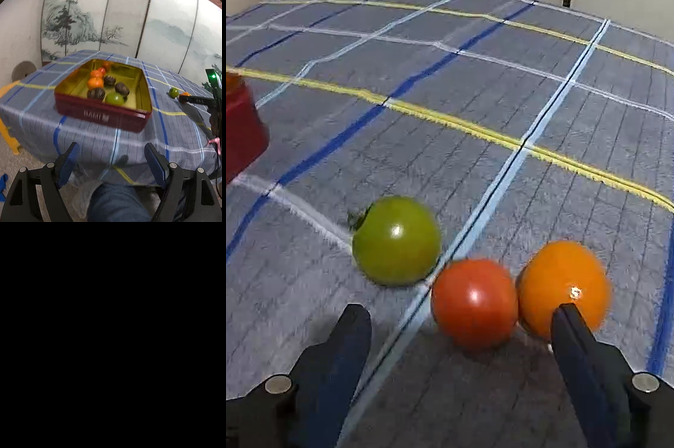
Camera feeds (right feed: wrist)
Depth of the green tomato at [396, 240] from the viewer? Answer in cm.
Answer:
14.3 centimeters.
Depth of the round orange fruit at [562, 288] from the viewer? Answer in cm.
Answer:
12.7 centimeters.
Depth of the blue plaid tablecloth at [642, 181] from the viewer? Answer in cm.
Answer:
21.0 centimeters.
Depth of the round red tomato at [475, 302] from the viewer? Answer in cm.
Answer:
12.7 centimeters.
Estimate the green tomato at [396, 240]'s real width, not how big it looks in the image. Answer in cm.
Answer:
3.8 centimeters.
